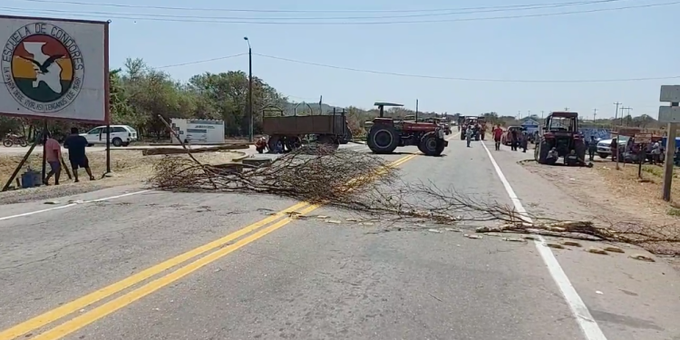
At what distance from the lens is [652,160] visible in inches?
1420

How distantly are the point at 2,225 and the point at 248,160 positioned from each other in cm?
1108

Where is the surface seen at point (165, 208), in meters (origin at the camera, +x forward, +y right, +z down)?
(11.91, -3.27, 0.73)

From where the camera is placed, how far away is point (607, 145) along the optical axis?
131ft

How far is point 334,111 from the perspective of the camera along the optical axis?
37344 millimetres

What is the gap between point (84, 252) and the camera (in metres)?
7.99

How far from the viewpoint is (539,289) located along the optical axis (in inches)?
268

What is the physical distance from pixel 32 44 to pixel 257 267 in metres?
17.6

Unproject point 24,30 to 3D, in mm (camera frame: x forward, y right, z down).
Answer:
(21188, -10526, -4651)

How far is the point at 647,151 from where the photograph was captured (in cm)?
3544

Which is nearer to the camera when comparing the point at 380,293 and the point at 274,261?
the point at 380,293

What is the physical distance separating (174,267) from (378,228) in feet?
13.2

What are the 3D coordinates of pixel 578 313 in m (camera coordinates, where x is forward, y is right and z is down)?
(5.98, 2.25, 1.35)

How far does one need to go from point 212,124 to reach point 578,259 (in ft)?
156

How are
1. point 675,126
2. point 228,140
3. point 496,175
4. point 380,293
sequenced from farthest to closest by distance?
point 228,140 → point 496,175 → point 675,126 → point 380,293

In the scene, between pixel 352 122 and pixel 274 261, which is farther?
pixel 352 122

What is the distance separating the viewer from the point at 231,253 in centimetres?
806

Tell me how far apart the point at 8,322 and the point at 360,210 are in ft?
24.9

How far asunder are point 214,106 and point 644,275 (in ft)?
217

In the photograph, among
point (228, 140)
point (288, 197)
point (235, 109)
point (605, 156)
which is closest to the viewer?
point (288, 197)

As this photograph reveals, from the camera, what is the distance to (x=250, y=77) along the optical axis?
174 feet

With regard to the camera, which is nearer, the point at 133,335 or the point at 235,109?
the point at 133,335

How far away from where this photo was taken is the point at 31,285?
642cm
